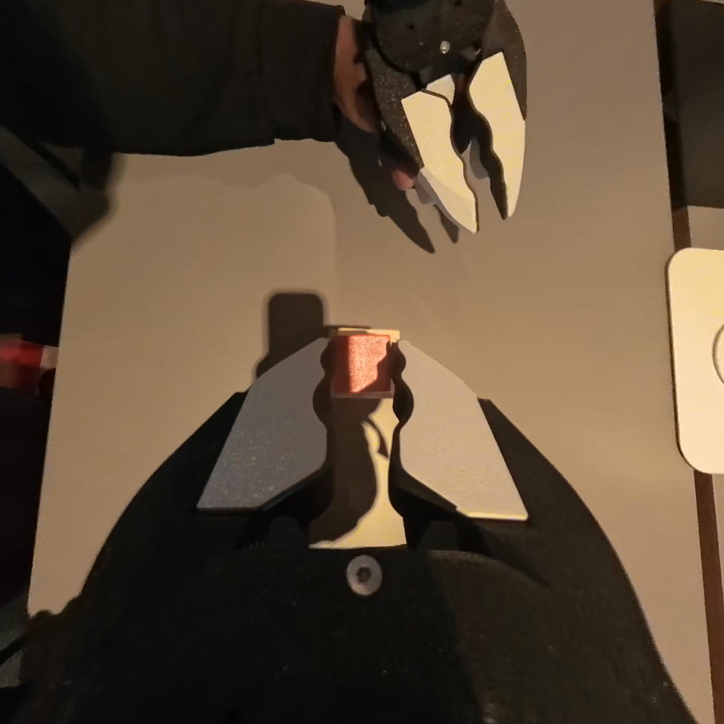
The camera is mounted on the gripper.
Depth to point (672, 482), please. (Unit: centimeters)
29.4
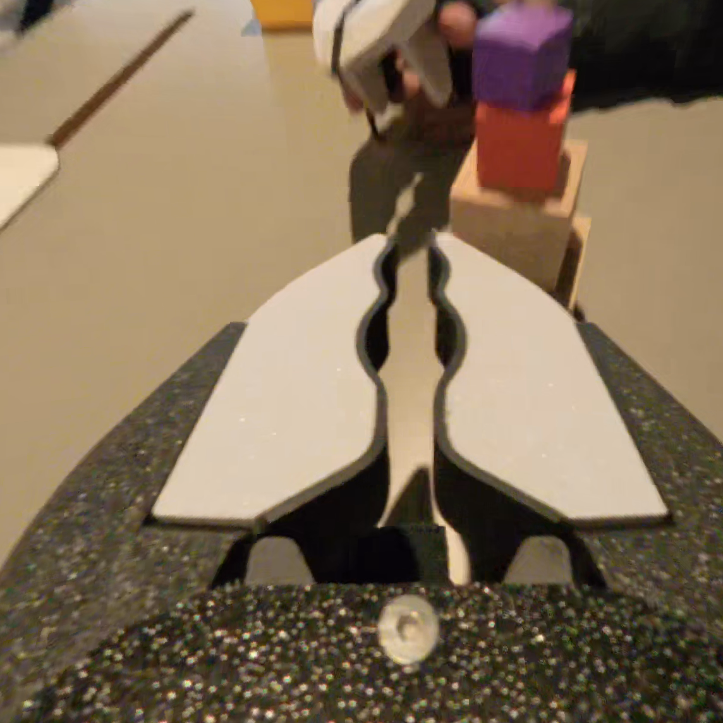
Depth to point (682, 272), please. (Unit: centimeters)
22.7
